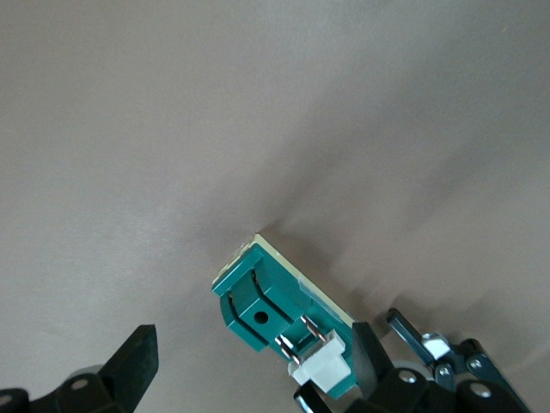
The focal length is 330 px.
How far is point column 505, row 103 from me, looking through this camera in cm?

20.1 cm.

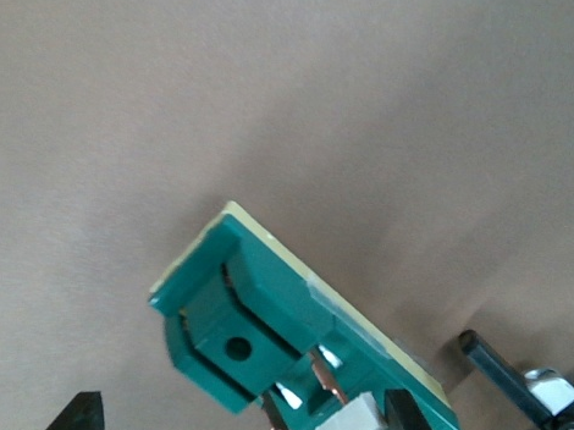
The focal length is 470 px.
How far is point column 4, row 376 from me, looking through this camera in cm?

20.0 cm.

